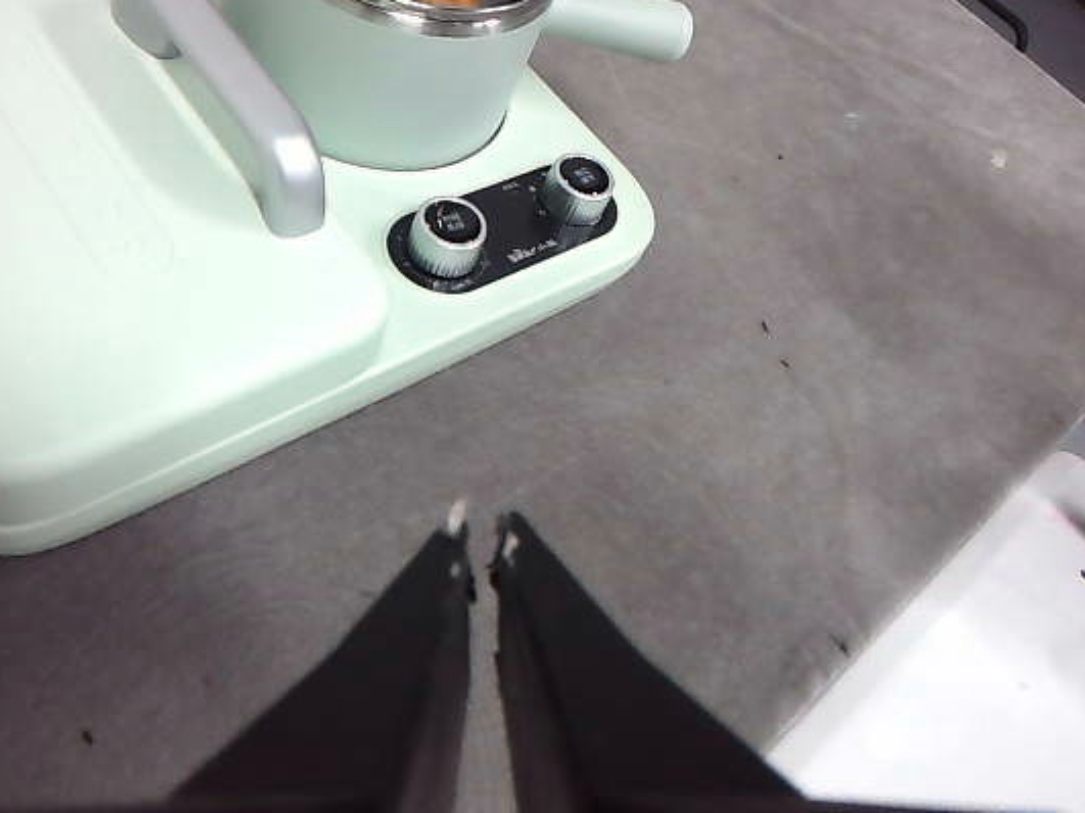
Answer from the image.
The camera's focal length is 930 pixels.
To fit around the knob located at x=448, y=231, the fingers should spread 34 millimetres.
